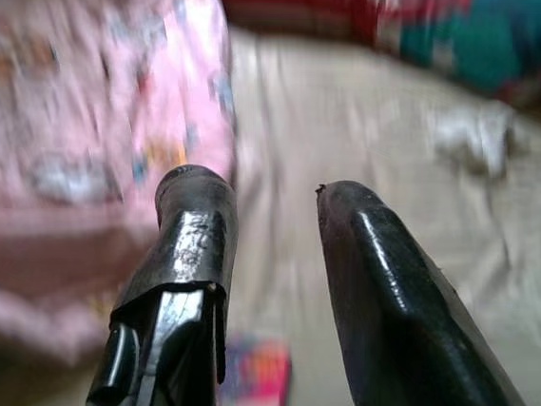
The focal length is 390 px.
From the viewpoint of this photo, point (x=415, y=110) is 72.1 centimetres away.
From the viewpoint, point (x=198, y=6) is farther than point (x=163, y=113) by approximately 24.2 centimetres.
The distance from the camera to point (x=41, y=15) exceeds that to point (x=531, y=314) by 42.8 centimetres.
